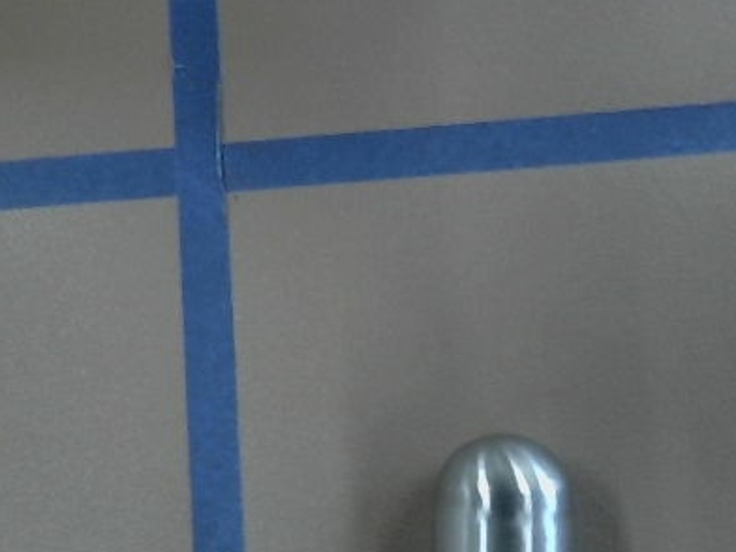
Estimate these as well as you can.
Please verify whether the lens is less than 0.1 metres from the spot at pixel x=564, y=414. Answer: Nope
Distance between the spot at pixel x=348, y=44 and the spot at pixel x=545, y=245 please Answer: 5.6 centimetres
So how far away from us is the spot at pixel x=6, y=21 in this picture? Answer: 18.3 centimetres
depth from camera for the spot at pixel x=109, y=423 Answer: 17.2 centimetres
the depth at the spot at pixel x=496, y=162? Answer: 16.9 centimetres
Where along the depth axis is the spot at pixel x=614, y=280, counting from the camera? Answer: 16.3 centimetres
